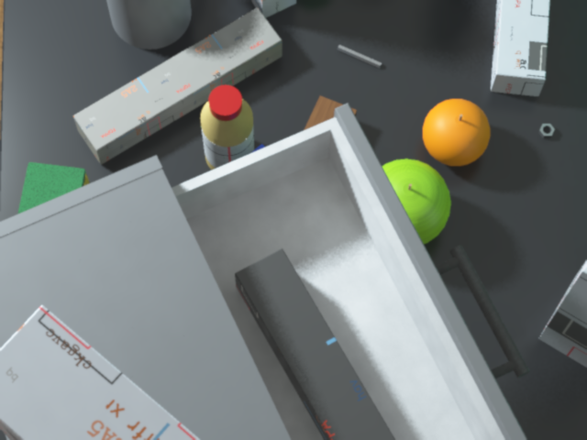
The box at (178, 85) lies at roughly 138 centimetres from the camera.
The camera sees the bottle at (227, 126) at a depth of 129 centimetres.
The z-distance from the camera to the surface at (445, 214) is 132 centimetres.
The distance from the camera to the surface at (459, 134) is 135 centimetres.
